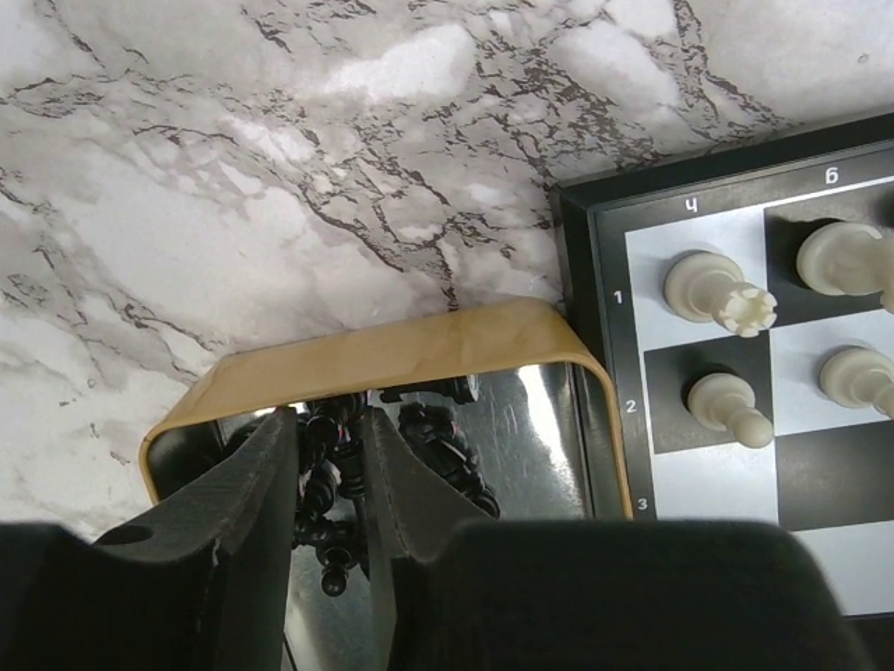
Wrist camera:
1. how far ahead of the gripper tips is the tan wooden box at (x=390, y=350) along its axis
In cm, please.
1.9 centimetres
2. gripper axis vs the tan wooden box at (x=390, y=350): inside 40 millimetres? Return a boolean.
true
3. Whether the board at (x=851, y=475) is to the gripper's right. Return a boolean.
true
